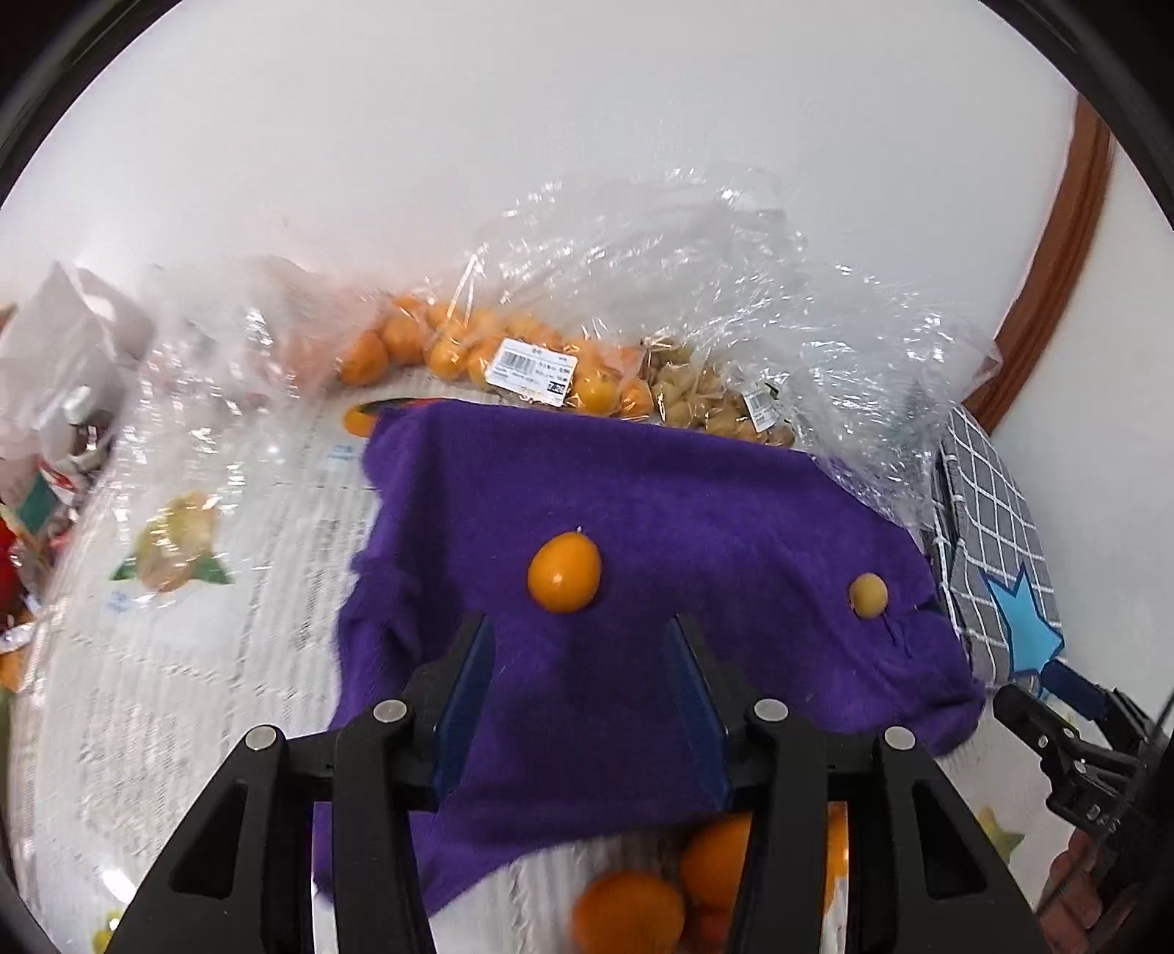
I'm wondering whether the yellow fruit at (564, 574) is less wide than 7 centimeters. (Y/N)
Y.
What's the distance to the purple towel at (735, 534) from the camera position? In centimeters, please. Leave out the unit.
27.1
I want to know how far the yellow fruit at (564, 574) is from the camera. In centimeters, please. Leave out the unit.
19.4
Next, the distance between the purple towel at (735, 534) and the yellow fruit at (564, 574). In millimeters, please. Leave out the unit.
129
